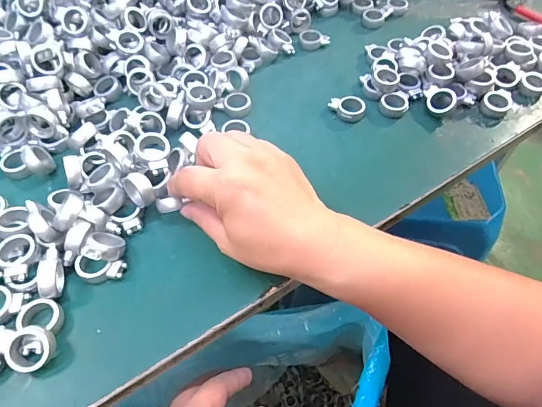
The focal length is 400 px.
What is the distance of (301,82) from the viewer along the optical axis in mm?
405

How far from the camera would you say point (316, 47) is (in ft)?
1.431

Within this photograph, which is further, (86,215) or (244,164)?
(86,215)

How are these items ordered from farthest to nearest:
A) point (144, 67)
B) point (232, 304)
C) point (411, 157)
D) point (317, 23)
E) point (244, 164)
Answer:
point (317, 23) > point (144, 67) > point (411, 157) > point (232, 304) > point (244, 164)

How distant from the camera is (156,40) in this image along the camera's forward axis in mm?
407

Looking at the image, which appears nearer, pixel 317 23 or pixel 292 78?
pixel 292 78

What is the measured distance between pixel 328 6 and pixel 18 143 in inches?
14.00

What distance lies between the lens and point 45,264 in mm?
264

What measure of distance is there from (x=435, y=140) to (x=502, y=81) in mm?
113

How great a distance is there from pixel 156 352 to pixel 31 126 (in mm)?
228

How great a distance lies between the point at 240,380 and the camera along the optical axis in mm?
295

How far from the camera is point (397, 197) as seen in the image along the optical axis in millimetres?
323

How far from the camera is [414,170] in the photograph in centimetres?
33.6

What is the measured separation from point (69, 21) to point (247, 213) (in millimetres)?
294

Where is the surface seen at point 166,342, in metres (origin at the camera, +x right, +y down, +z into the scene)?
(-0.067, 0.090, 0.258)

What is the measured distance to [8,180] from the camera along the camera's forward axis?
1.105 feet

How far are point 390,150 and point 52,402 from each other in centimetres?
31.0

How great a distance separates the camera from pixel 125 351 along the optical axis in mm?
254

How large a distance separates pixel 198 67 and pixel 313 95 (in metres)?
0.118

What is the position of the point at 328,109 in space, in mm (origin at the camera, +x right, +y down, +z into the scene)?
(55, -90, 378)

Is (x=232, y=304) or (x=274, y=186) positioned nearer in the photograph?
(x=274, y=186)

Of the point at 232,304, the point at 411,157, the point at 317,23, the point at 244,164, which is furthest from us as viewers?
the point at 317,23

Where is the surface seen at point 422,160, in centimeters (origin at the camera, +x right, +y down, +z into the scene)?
(13.2, -3.7, 34.2)
